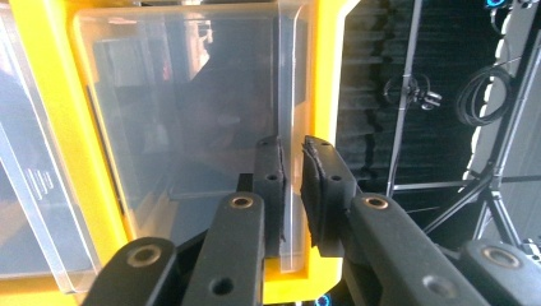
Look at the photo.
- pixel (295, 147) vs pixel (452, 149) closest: pixel (295, 147)
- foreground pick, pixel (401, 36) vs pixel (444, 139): pixel (401, 36)
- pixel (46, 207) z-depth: 11 centimeters
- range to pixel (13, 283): 11 centimeters
